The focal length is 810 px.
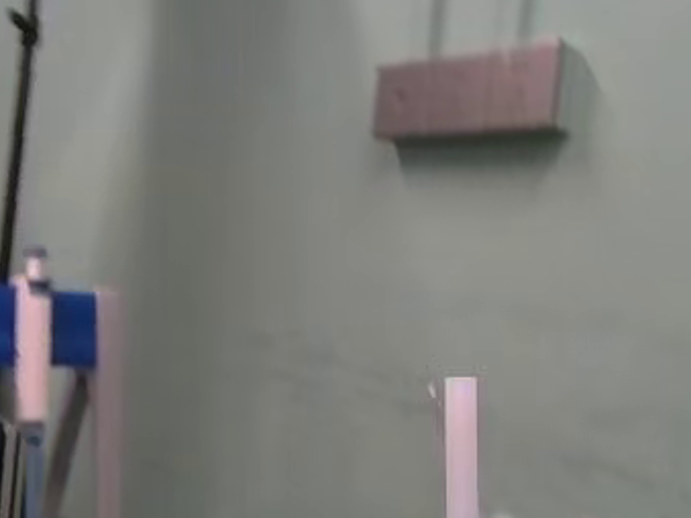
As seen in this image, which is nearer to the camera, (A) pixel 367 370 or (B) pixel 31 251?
(B) pixel 31 251

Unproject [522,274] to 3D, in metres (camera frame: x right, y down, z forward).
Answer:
(0.190, 0.017, 0.848)

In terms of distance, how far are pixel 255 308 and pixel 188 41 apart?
524mm

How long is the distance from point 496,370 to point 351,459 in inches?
10.26

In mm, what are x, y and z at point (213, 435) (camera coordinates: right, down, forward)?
(-205, 276, 1259)

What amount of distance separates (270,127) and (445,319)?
46.5 centimetres

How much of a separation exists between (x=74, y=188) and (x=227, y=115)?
566mm

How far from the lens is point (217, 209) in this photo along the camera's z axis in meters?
1.31

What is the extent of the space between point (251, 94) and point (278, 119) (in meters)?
0.09

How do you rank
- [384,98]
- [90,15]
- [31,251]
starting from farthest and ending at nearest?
[90,15] > [384,98] > [31,251]

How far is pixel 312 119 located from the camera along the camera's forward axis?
115.3 centimetres

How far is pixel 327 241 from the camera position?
1.10 metres

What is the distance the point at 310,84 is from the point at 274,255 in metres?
0.25

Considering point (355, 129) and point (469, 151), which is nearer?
point (469, 151)

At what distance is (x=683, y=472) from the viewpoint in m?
0.69

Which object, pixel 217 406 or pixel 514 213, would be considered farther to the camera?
pixel 217 406

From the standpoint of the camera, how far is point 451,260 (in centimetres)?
92.7

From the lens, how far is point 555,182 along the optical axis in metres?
0.83

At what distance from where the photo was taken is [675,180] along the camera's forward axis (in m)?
0.73

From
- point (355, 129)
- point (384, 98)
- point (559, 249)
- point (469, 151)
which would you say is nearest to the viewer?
point (559, 249)

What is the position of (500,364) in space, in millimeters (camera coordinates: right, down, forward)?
(168, 114, 855)

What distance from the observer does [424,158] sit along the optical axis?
97.9cm

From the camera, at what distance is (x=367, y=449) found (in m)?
0.99
